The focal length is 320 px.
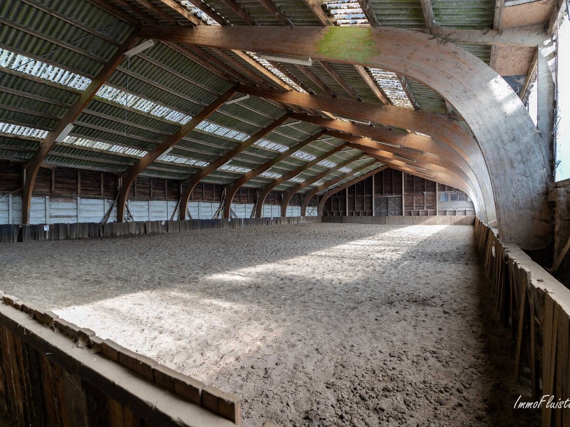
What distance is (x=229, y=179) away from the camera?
100 ft

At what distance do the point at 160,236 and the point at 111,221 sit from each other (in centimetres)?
437

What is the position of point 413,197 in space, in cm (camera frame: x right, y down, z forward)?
(1654, -211, 4084)

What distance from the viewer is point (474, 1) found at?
20.9 feet

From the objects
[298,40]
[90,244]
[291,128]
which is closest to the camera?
[298,40]

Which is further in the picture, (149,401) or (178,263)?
(178,263)

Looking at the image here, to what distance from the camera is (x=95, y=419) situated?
7.63ft

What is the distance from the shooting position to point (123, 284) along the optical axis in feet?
27.4

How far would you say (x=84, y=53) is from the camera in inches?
513

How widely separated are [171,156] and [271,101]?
27.6 feet

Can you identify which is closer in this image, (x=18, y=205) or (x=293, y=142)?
(x=18, y=205)

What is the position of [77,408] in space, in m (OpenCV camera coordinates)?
(-1.59, 1.50, 2.49)

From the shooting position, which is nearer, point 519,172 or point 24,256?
point 519,172

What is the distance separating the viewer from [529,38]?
5.97 m

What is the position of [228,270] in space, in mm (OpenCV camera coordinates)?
(-1804, 1828, 10370)

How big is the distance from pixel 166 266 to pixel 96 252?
5.03m

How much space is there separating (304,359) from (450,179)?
32100mm

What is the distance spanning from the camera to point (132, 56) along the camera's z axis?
13.8 m

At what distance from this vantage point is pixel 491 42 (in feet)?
21.3

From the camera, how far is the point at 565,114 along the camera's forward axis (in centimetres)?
525

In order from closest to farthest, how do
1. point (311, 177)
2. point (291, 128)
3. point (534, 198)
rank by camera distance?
point (534, 198)
point (291, 128)
point (311, 177)

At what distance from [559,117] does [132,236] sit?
22020mm

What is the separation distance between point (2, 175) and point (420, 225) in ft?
120
